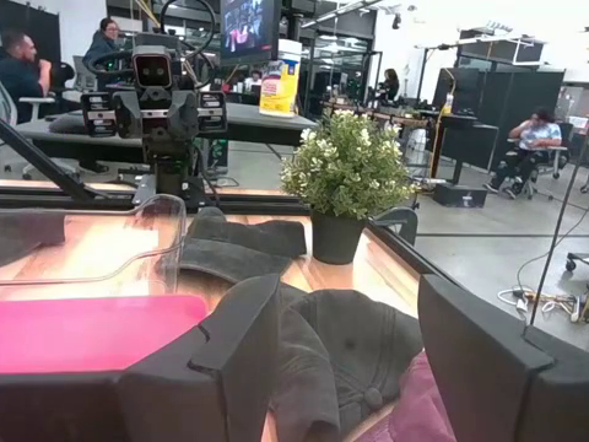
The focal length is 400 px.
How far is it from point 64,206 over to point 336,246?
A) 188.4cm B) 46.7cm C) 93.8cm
B) 46.7cm
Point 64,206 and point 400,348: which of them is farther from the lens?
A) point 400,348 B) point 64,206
B) point 64,206
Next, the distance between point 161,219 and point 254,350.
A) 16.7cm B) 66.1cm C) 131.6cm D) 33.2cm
B) 66.1cm
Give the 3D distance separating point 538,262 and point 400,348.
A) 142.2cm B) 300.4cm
B) 300.4cm
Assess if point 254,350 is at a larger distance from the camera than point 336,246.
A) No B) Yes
A) No
